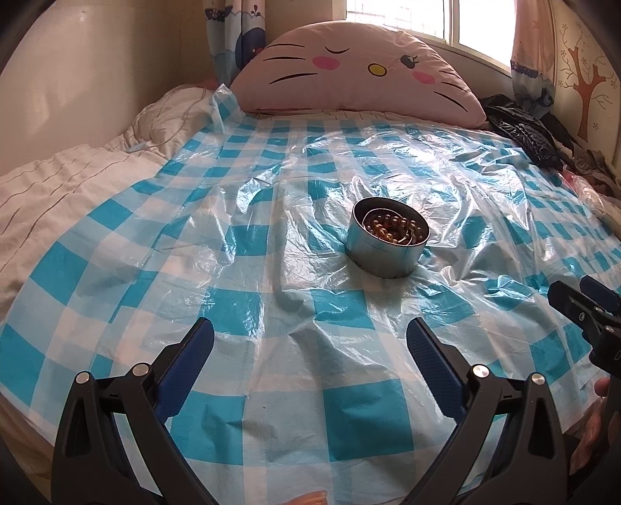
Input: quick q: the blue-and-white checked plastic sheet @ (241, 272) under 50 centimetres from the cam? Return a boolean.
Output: True
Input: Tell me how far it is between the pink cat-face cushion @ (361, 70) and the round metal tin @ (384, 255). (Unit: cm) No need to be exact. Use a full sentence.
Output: Going straight from the pink cat-face cushion @ (361, 70) to the round metal tin @ (384, 255) covers 83 centimetres.
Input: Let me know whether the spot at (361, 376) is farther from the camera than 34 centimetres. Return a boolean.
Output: False
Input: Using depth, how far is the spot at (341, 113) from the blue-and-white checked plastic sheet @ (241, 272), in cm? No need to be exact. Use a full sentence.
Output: The straight-line distance between the spot at (341, 113) and the blue-and-white checked plastic sheet @ (241, 272) is 79 centimetres.
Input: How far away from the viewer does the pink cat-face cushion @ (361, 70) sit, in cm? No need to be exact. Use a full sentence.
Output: From the viewpoint of this photo, the pink cat-face cushion @ (361, 70) is 69 centimetres away.
